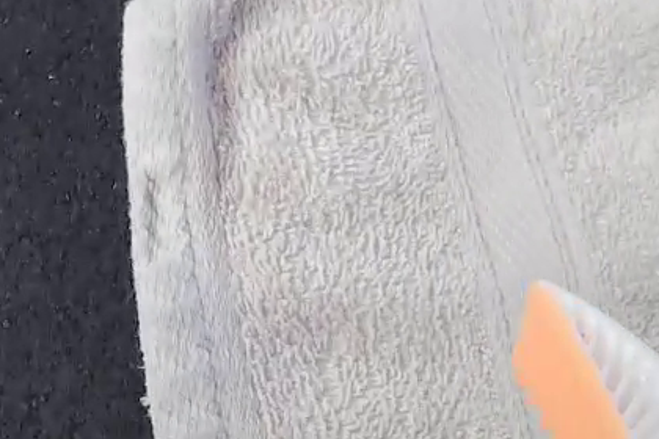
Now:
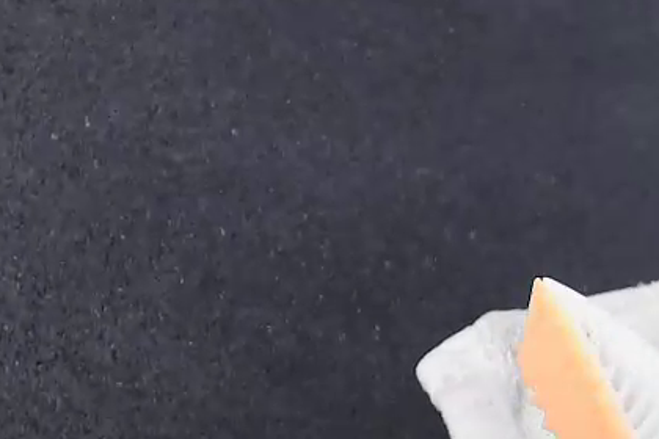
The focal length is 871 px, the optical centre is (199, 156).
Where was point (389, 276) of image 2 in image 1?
out of view
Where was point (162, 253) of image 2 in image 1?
out of view
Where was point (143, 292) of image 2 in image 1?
out of view
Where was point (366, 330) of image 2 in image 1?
out of view
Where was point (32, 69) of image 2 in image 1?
out of view
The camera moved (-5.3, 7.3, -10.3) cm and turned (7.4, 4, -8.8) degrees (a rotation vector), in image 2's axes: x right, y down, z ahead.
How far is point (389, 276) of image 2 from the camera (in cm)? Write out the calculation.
Same point in image 1: out of view, so can't triangulate
Depth ~ 23.2 cm
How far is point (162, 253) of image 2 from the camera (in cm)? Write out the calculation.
Same point in image 1: out of view, so can't triangulate
Depth ~ 22.8 cm
